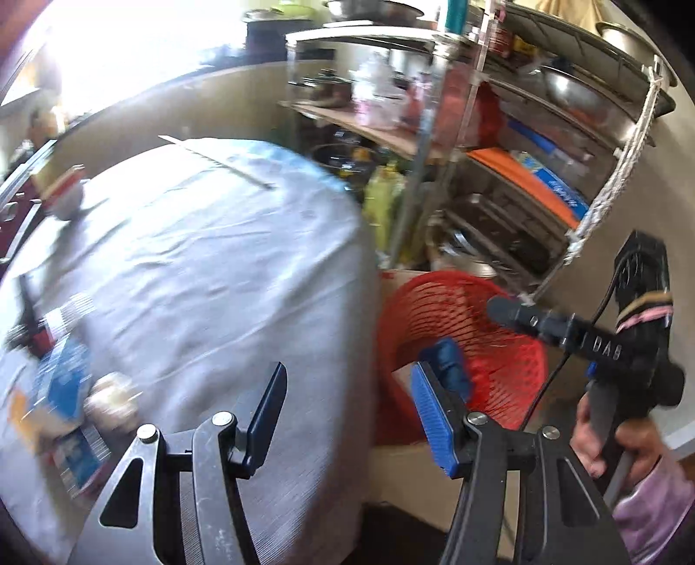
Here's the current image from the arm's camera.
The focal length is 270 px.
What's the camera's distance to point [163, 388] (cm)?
Point [163, 388] sits about 18.4 centimeters away.

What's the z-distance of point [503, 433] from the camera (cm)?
6.6 centimeters.

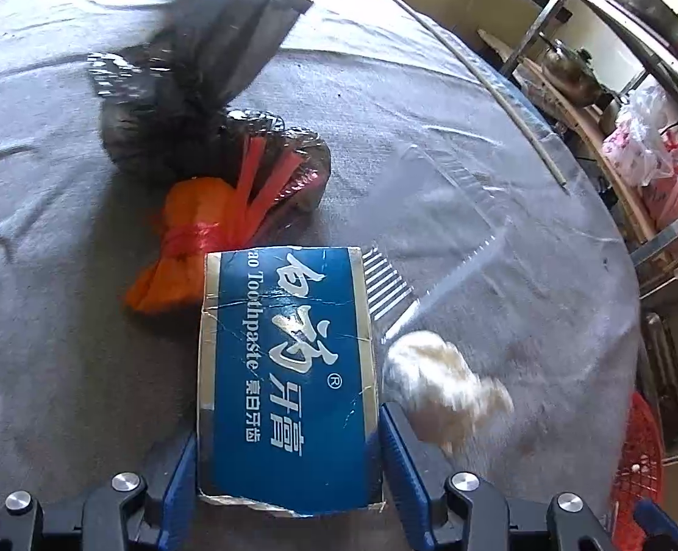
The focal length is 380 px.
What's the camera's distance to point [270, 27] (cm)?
Point [270, 27] sits about 13.4 centimeters away.

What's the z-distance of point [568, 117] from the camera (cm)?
69.2 centimeters.

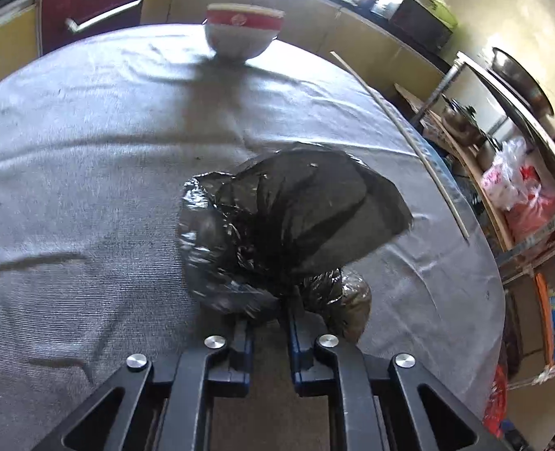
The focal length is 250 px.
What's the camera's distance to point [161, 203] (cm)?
Point [161, 203] sits about 16.5 centimeters away.

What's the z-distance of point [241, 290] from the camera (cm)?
9.3 centimeters.

